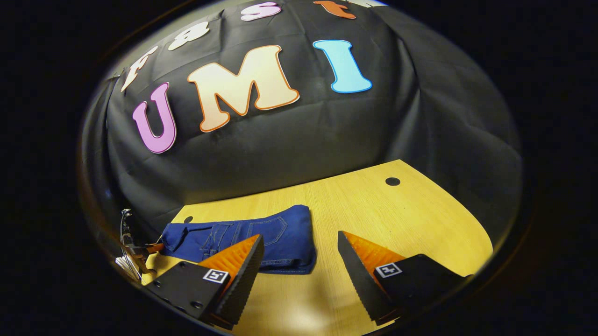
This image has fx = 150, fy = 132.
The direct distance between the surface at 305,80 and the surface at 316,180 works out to 463 mm.
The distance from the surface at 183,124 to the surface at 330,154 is 611 mm.
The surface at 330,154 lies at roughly 579 mm from the camera.
